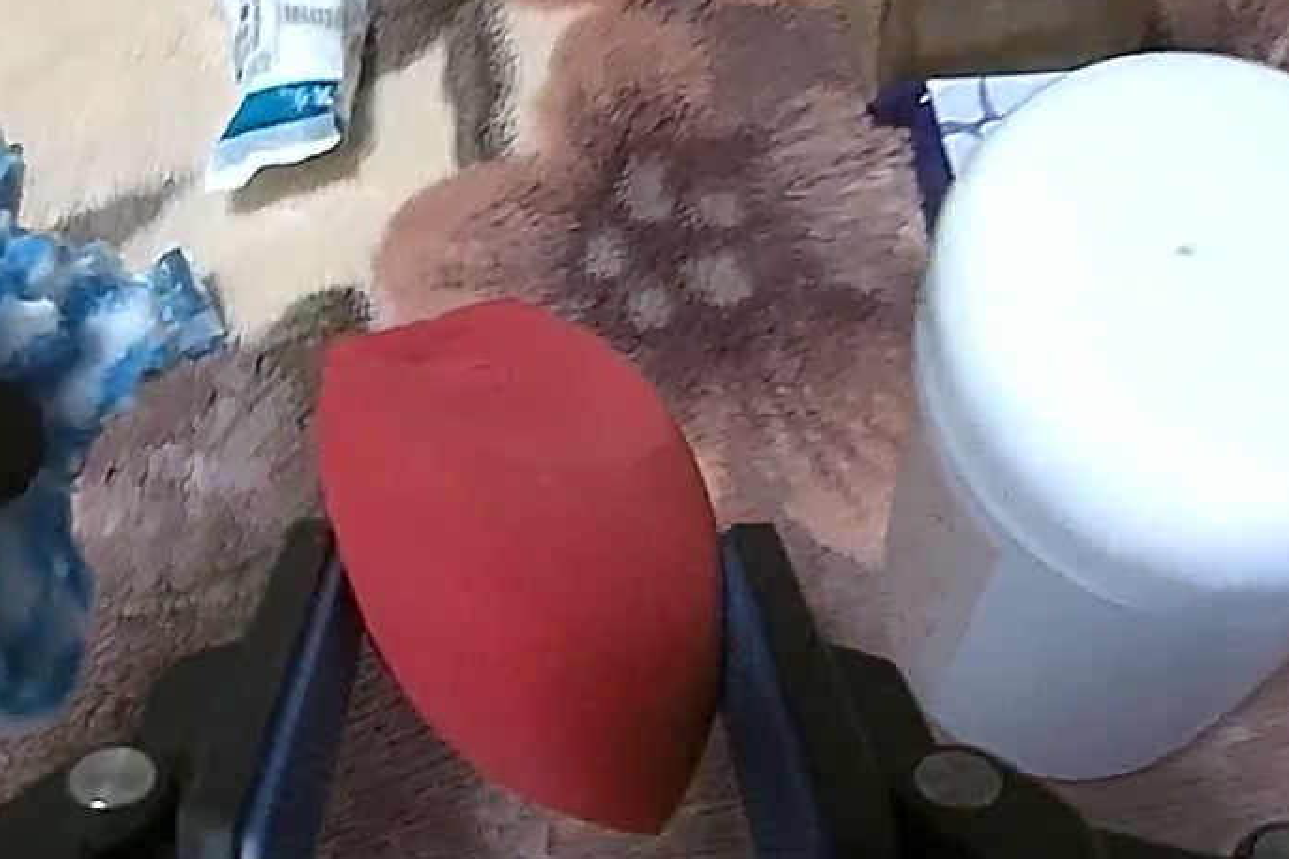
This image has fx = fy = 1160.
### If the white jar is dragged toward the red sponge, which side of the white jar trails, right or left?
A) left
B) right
B)

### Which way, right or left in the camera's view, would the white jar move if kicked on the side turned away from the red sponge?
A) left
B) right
A)

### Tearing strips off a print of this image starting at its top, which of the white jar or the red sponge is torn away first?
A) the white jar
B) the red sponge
A)

